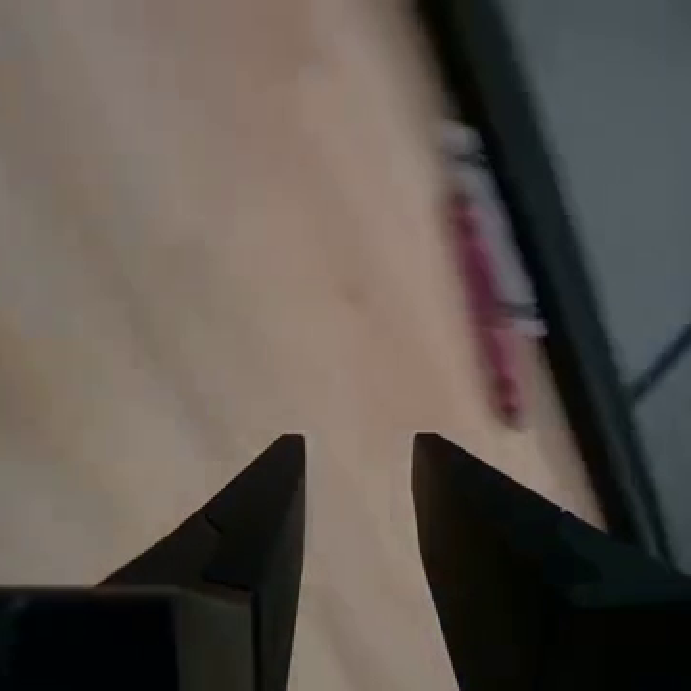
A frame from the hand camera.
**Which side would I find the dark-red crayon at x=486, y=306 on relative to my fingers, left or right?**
right

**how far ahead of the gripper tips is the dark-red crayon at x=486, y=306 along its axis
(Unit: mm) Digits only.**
122

